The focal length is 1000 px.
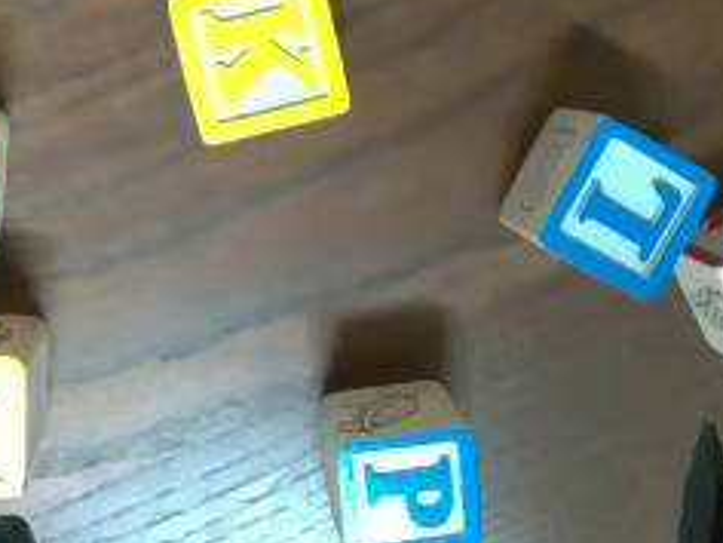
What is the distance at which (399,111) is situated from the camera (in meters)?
0.231

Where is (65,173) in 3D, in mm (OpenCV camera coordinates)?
(-67, -22, 222)

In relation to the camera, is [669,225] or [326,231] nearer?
[669,225]

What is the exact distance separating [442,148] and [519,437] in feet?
0.248

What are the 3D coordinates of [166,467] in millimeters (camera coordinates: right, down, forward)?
(-47, 47, 240)

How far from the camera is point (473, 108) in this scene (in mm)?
234

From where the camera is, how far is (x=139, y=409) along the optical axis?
23.7 cm

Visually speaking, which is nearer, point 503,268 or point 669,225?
point 669,225

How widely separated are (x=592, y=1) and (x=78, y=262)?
5.29 inches

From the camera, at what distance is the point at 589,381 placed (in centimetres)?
25.3

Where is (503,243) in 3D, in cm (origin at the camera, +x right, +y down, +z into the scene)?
(3.4, -0.7, 24.2)

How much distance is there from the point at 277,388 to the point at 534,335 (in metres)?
0.065

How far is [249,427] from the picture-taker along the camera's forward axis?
24.2cm

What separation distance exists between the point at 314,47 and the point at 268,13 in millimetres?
11

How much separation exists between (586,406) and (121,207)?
0.125 metres

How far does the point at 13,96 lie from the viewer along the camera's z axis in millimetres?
217

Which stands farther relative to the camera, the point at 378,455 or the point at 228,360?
the point at 228,360

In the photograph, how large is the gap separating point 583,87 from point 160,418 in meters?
0.128

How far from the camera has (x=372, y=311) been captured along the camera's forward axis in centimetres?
24.0

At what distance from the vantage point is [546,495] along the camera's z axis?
25.8cm

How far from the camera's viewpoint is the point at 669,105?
0.789ft
